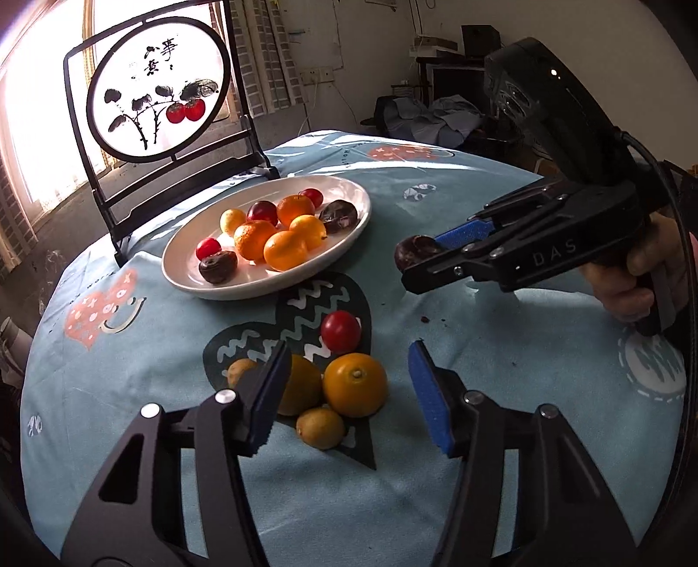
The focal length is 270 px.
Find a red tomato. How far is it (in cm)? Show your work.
Location: (341, 331)
Opposite edges: (320, 337), (361, 327)
Size in the image = sqrt((361 - 320)**2 + (337 - 327)**2) = 42 px
Physical size ~ 2.8 cm
Depth = focal length * physical size / size in the image = 270 * 2.8 / 42 = 18.0 cm
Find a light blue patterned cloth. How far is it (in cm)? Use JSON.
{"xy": [501, 371], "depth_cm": 15.0}
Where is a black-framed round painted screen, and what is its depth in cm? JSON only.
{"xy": [161, 87], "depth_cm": 30.4}
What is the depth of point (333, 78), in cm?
110.3
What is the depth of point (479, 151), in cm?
88.9
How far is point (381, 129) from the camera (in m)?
1.152
